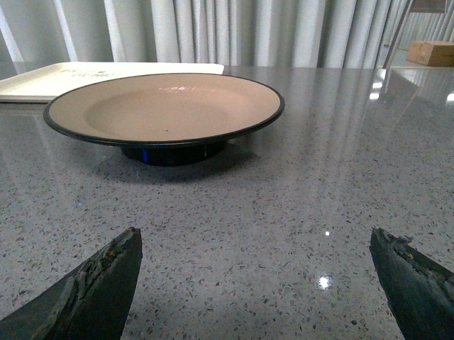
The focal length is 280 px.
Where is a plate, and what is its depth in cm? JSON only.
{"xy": [150, 112], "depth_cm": 32.7}
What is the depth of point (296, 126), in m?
0.347
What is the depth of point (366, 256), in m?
0.165
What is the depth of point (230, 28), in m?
0.646
